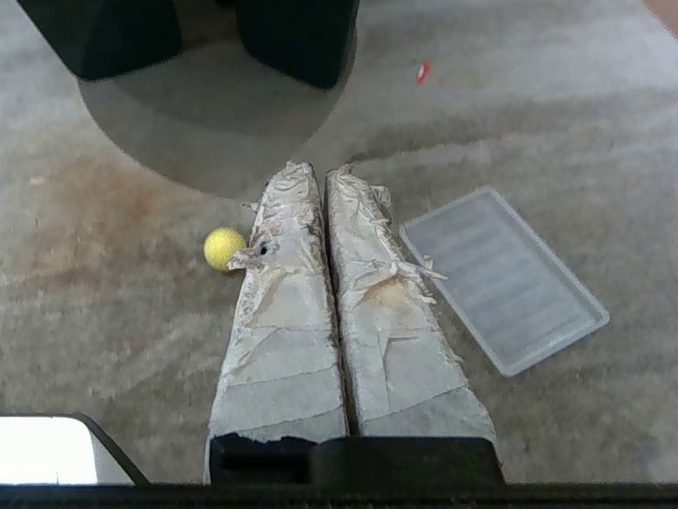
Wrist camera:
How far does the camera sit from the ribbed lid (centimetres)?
80.1
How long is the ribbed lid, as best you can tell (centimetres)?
27.3
